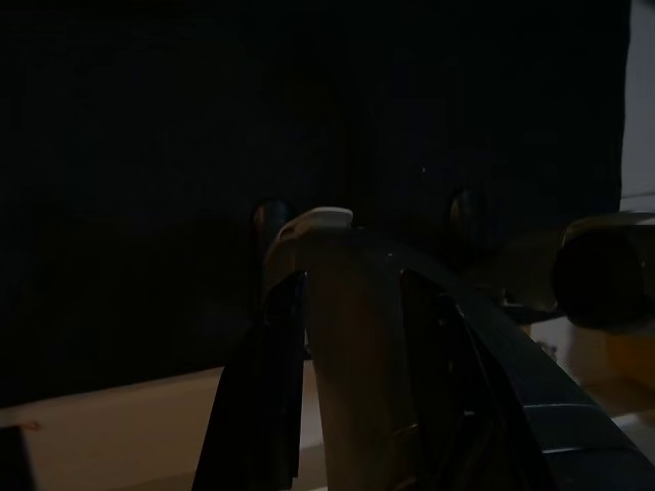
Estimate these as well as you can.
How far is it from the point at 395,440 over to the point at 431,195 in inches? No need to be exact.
23 inches

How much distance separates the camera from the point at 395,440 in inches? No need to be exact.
4 inches

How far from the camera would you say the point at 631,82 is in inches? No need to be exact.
29 inches

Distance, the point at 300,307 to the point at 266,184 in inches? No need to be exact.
21 inches

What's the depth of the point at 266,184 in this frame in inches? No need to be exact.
24 inches

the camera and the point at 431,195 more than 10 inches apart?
Yes

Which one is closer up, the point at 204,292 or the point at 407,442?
The point at 407,442

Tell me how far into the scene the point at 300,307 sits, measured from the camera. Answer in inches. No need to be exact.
4 inches

